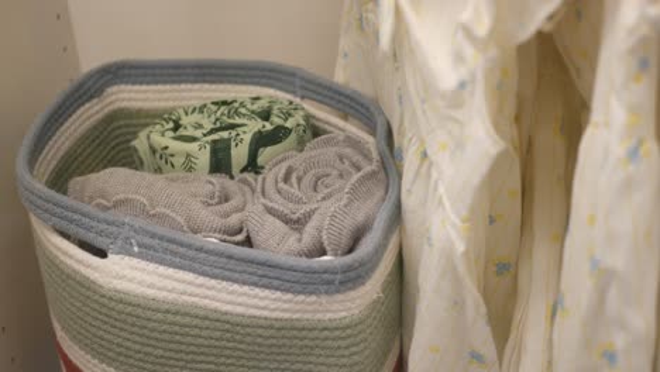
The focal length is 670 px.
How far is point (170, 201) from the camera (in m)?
0.81
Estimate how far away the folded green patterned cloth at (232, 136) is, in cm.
91.0
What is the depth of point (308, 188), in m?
0.80
